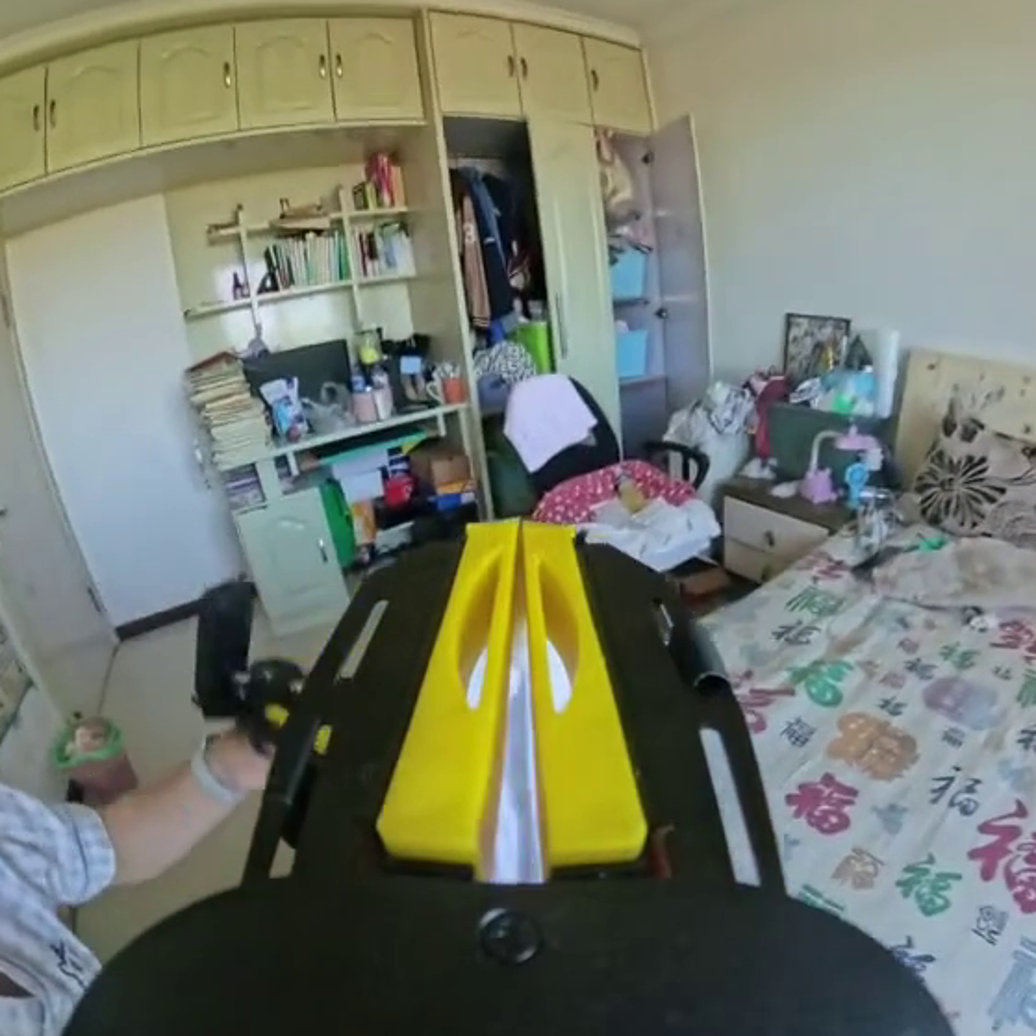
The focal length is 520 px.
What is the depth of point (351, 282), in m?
2.239
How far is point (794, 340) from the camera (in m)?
2.064
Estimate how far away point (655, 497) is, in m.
1.740
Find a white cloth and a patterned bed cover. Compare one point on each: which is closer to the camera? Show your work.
White cloth: at (545, 414), depth ≈ 181.2 cm
Patterned bed cover: at (953, 792), depth ≈ 64.6 cm
Comparison: 64.6 < 181.2
Answer: patterned bed cover
